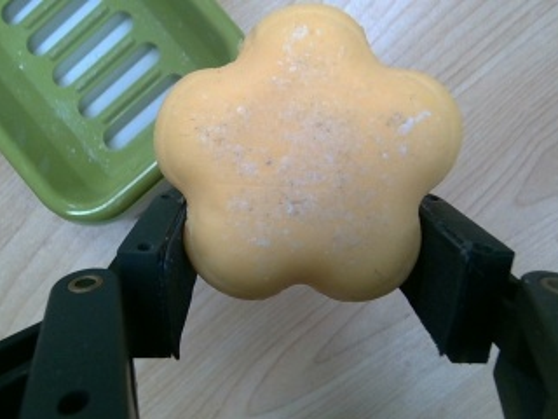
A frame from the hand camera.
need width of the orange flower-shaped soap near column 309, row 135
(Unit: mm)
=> About 59 millimetres.
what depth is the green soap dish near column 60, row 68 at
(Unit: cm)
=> That's 16 centimetres.
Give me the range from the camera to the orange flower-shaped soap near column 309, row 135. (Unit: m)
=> 0.07 metres, roughly.
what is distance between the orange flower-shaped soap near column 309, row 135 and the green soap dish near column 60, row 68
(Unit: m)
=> It comes to 0.14 metres.
